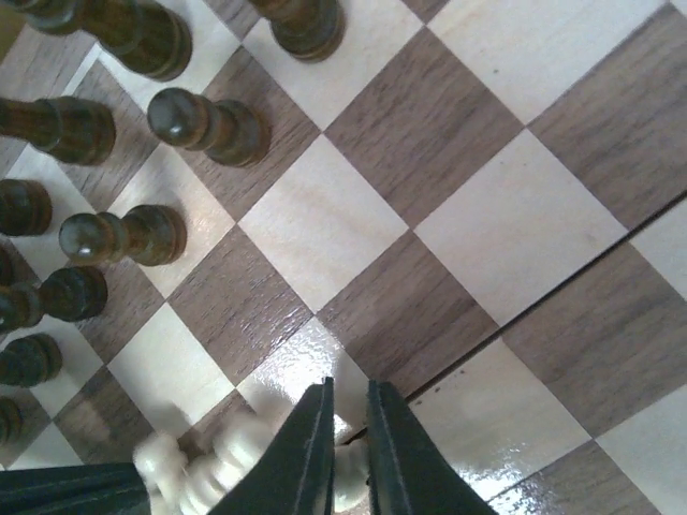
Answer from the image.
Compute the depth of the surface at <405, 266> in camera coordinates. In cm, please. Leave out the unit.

9

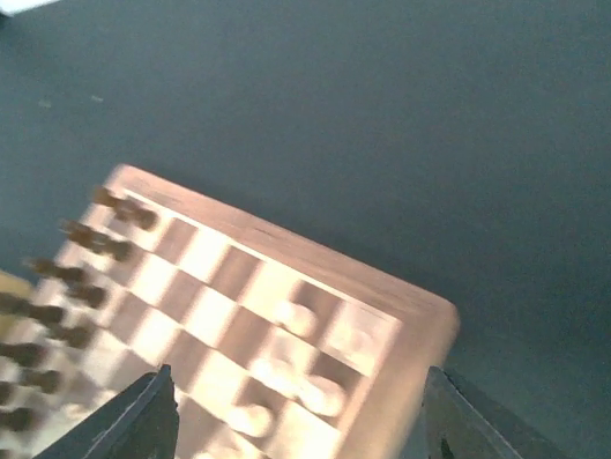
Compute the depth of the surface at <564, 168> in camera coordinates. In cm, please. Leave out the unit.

27

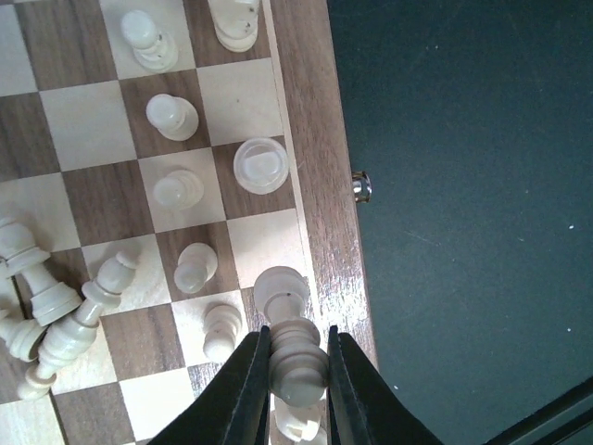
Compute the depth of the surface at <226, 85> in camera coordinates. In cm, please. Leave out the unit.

14

